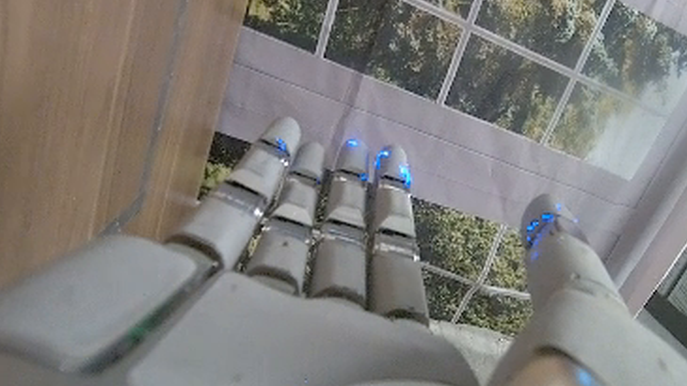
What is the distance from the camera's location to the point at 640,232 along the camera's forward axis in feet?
2.414

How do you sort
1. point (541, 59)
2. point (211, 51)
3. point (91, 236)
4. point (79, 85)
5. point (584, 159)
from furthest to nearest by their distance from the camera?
point (584, 159)
point (541, 59)
point (211, 51)
point (91, 236)
point (79, 85)

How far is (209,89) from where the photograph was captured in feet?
1.801

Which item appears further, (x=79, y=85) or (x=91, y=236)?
(x=91, y=236)

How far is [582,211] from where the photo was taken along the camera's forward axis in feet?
2.403

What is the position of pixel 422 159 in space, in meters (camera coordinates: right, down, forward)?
(0.136, -0.052, 0.693)

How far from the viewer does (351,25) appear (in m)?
0.620

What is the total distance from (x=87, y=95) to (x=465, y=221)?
60.1cm

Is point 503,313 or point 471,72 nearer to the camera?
point 471,72

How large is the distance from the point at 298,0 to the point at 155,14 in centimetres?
32.2

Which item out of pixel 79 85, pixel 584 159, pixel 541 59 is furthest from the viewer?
pixel 584 159

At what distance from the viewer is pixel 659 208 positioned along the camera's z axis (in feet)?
2.341

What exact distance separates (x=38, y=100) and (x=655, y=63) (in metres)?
0.789

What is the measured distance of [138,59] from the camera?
0.322 metres

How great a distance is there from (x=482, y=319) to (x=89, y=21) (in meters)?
0.783

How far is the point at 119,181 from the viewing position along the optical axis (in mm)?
365

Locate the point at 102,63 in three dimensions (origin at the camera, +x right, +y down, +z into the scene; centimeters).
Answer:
(-14.0, -7.1, 27.8)

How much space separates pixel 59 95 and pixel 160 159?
21.2 centimetres

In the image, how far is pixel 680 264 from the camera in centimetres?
134.9

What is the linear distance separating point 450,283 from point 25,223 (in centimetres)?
67.1

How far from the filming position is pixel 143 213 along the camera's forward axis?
1.504 feet

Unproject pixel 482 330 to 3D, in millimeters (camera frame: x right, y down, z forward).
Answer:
(293, 265, 840)

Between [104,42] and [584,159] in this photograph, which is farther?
[584,159]
